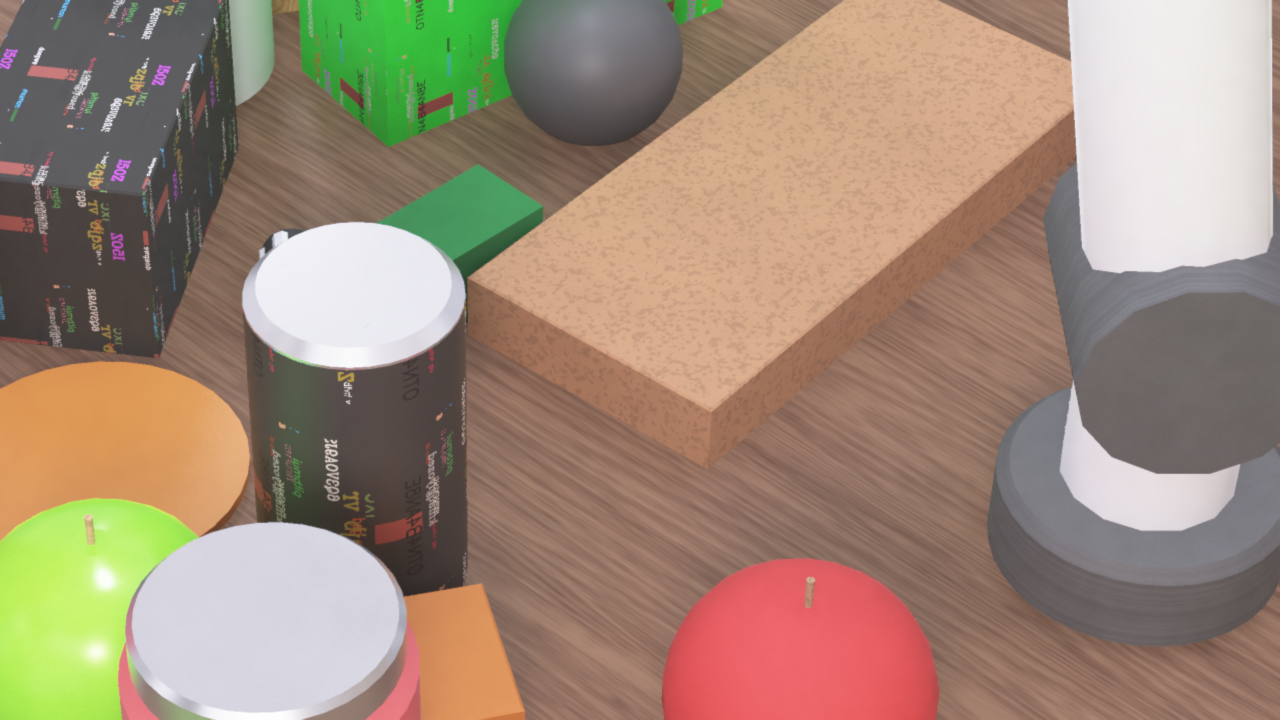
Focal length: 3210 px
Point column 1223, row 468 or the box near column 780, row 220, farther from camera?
The box near column 780, row 220 sits farther back.
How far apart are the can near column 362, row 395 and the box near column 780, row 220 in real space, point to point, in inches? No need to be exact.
It's about 10 in.
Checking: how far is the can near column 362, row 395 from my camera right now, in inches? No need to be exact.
Around 37 in.
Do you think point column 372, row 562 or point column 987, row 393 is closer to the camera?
That's point column 372, row 562.
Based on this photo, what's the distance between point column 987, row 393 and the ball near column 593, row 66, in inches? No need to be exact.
Looks like 7 in.
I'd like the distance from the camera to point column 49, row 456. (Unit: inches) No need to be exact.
It's about 42 in away.
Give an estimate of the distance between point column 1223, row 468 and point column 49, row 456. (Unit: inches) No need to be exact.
About 15 in.
